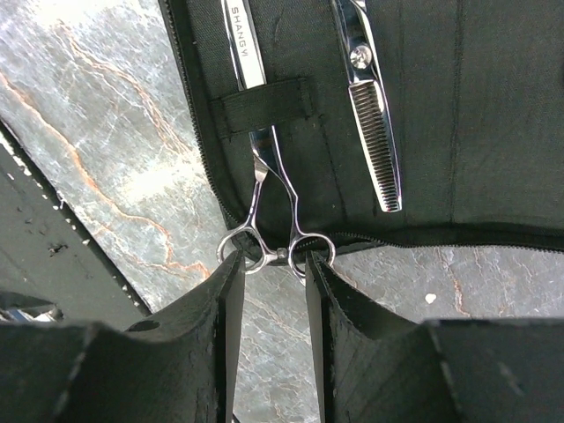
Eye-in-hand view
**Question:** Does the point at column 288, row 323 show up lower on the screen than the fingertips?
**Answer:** Yes.

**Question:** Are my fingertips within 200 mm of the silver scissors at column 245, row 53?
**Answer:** Yes.

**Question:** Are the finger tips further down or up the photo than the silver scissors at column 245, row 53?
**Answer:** Down.

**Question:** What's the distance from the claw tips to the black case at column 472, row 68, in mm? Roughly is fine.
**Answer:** 116 mm.

